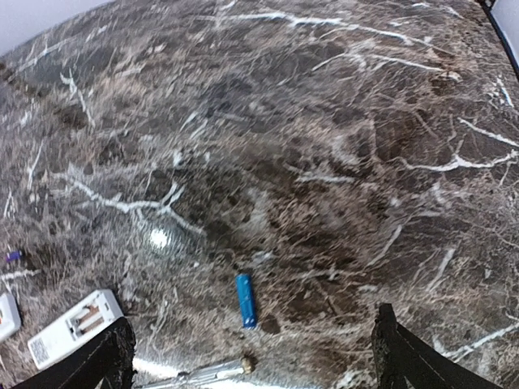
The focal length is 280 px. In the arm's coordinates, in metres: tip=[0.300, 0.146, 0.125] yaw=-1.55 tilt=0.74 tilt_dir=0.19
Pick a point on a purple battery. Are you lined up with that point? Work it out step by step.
Purple battery: at (15, 255)
Going straight down, the gripper lands at: (277, 302)
Error right in the image ≈ -0.326 m
Error up in the image ≈ 0.024 m
Image right, in the arm's axes = (cos(yaw), sin(yaw)) = (cos(-1.55), sin(-1.55)) = (0.021, -1.000)
Image up, in the arm's axes = (-sin(yaw), cos(yaw)) = (1.000, 0.021)
Move = error right · image right + error up · image up = -0.326 · (0.021, -1.000) + 0.024 · (1.000, 0.021) = (0.017, 0.327) m
Goal = tip + move = (0.300, 0.146) + (0.017, 0.327) = (0.317, 0.473) m
Distance to move = √(0.017² + 0.327²) = 0.327 m
Lined up (within 0.02 m)? 0.327 ≥ 0.02, so no
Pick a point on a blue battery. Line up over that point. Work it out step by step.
Blue battery: at (244, 283)
Going straight down, the gripper lands at: (277, 302)
Error right in the image ≈ -0.025 m
Error up in the image ≈ 0.017 m
Image right, in the arm's axes = (cos(yaw), sin(yaw)) = (cos(-1.55), sin(-1.55)) = (0.021, -1.000)
Image up, in the arm's axes = (-sin(yaw), cos(yaw)) = (1.000, 0.021)
Move = error right · image right + error up · image up = -0.025 · (0.021, -1.000) + 0.017 · (1.000, 0.021) = (0.016, 0.025) m
Goal = tip + move = (0.300, 0.146) + (0.016, 0.025) = (0.316, 0.171) m
Distance to move = √(0.016² + 0.025²) = 0.030 m
Already lined up (within 0.02 m)? 0.030 ≥ 0.02, so no
